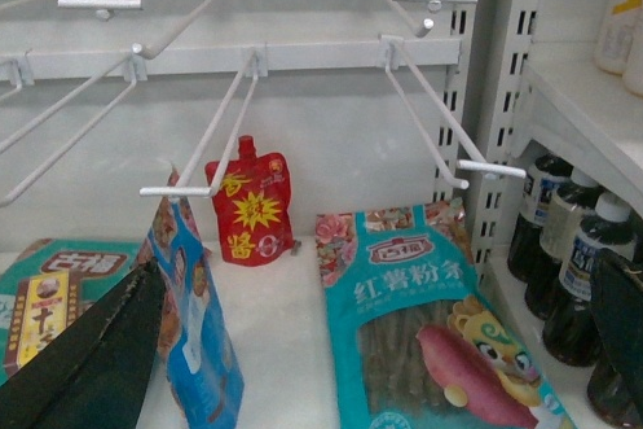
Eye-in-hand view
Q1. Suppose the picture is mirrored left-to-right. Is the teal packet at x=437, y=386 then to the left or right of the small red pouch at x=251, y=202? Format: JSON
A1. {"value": "left"}

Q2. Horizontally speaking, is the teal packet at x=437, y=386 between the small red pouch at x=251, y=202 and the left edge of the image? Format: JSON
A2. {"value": "no"}

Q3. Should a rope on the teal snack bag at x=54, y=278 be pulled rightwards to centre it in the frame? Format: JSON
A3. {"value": "yes"}

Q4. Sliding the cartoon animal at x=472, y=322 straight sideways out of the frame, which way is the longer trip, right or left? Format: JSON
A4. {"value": "left"}

